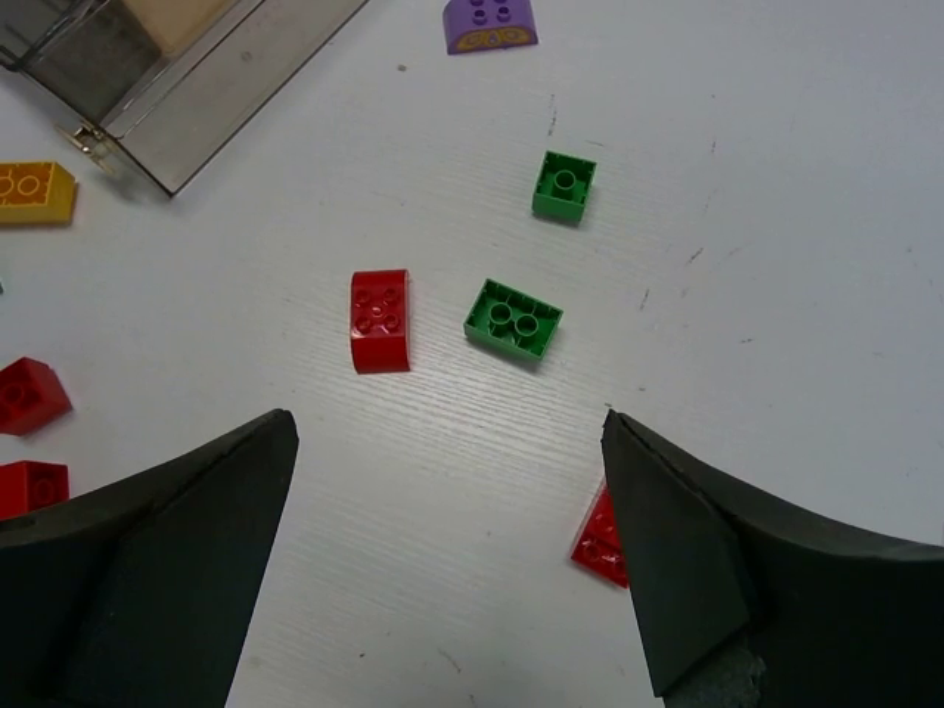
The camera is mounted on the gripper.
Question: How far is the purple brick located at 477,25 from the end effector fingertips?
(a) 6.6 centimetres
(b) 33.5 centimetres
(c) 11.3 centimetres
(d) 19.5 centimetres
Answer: (b) 33.5 centimetres

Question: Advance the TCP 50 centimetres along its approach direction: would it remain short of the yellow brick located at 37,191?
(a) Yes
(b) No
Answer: (b) No

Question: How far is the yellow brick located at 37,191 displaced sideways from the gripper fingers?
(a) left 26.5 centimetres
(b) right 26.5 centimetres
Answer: (a) left 26.5 centimetres

